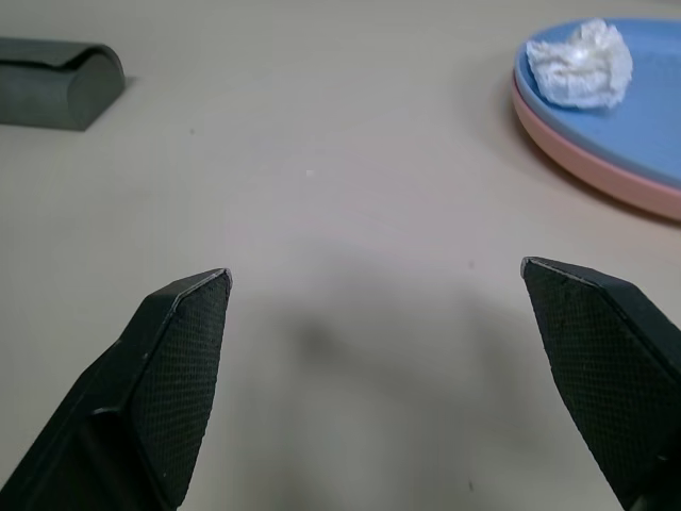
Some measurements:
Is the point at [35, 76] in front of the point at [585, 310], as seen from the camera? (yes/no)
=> No.
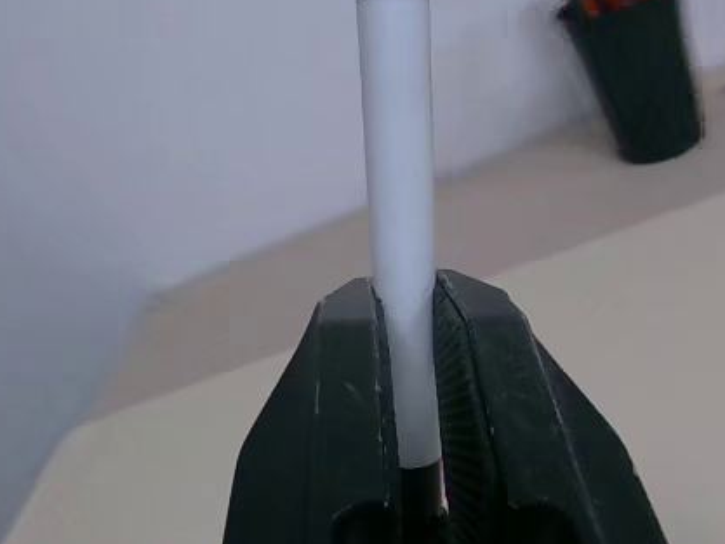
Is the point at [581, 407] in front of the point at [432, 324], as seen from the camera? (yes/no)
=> Yes.
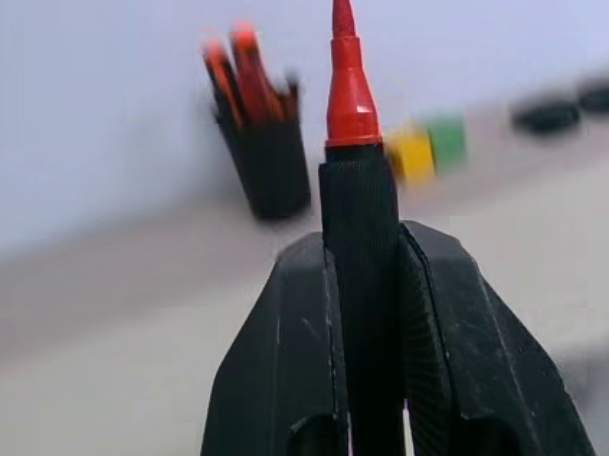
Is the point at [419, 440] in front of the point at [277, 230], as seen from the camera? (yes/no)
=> Yes.
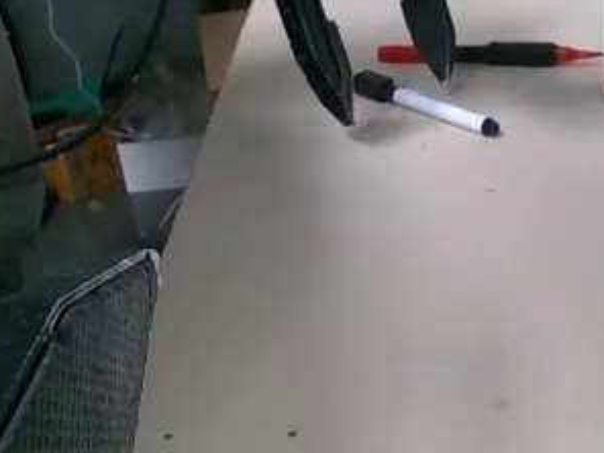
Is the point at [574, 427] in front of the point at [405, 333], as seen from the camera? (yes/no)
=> Yes.
